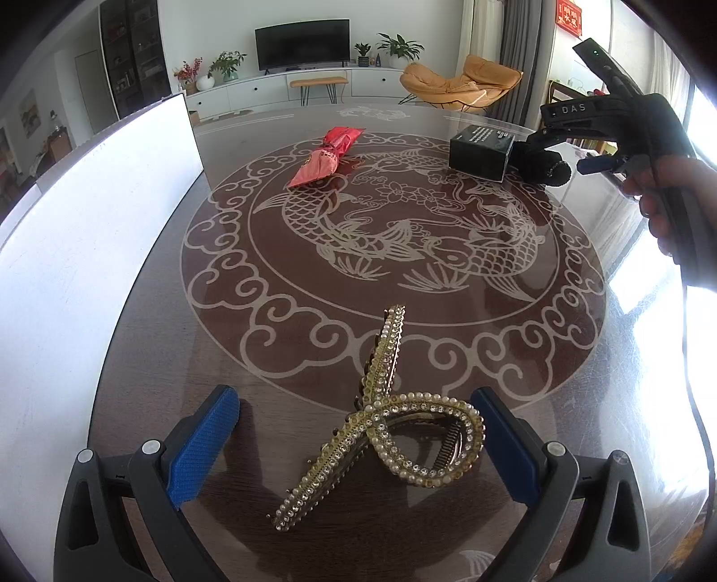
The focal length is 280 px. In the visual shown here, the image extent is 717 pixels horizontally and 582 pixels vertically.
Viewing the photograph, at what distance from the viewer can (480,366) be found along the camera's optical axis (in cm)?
12.4

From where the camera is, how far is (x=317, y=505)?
0.090 m

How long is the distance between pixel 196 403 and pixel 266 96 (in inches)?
114.03

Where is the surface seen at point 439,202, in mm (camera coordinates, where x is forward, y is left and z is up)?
(203, -71, 88)

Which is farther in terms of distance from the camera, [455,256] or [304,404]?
[455,256]

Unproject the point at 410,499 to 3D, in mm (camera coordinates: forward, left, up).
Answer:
(91, -24, -76)

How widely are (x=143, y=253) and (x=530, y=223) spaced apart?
32.0cm

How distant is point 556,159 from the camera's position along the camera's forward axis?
7.79 inches

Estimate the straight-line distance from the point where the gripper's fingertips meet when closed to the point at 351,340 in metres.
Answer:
0.020

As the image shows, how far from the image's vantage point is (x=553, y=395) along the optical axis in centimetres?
11.2

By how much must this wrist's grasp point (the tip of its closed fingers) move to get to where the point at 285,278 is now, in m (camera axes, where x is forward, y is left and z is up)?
(0.026, 0.038, 0.054)

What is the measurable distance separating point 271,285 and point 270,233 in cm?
4.8

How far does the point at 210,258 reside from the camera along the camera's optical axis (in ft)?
0.551

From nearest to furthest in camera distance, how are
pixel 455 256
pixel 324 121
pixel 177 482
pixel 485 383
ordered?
1. pixel 177 482
2. pixel 485 383
3. pixel 455 256
4. pixel 324 121

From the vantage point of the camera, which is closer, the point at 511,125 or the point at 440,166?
the point at 440,166

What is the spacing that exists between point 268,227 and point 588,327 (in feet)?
0.770

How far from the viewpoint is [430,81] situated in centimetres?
144.1

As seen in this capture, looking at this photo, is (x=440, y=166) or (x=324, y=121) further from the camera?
(x=324, y=121)

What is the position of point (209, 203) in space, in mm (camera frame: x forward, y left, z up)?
(210, 126, 96)

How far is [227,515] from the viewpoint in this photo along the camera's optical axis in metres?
0.084

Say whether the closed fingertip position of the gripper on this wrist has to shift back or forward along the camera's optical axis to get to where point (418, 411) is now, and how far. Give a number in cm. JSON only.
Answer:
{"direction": "back", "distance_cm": 4.4}

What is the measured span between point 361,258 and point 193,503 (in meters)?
0.161

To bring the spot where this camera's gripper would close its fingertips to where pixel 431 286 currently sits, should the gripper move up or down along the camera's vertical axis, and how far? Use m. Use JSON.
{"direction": "up", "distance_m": 0.049}

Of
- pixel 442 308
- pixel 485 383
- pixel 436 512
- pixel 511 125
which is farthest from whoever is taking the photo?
pixel 511 125

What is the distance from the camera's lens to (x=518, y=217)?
0.648 feet

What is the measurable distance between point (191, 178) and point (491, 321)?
299 millimetres

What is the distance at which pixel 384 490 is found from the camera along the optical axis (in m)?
0.093
